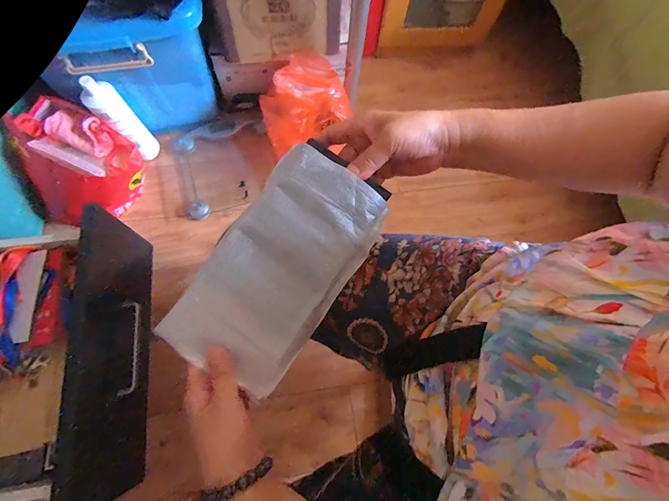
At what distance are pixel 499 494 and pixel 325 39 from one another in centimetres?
90.2

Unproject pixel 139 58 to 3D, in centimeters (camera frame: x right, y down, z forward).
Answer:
(-40.8, -40.3, 70.3)

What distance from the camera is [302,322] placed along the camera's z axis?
0.341 meters

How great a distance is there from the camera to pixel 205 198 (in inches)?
35.19

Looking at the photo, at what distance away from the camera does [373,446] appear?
16.84 inches

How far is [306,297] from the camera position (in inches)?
13.33

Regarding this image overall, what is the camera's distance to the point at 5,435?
39.9 cm

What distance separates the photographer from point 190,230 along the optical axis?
860 millimetres

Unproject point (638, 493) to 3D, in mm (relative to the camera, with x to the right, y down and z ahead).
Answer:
(145, 116, 160)

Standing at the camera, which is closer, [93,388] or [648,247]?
[648,247]

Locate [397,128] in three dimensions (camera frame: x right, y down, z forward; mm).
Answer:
(60, -115, 316)

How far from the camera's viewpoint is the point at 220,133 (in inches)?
38.38

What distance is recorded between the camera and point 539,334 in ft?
0.750

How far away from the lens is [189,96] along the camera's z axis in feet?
2.774

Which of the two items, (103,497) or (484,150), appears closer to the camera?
(484,150)

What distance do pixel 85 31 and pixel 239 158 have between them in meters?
0.404

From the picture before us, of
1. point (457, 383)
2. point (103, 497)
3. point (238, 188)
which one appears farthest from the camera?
point (238, 188)

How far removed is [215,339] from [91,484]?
0.860 feet

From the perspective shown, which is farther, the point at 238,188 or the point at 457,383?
the point at 238,188

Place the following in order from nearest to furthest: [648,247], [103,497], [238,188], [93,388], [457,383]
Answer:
[648,247] < [457,383] < [103,497] < [93,388] < [238,188]

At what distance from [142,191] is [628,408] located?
3.442 ft

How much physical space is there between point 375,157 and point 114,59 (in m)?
0.692

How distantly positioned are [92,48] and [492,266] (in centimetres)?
82.6
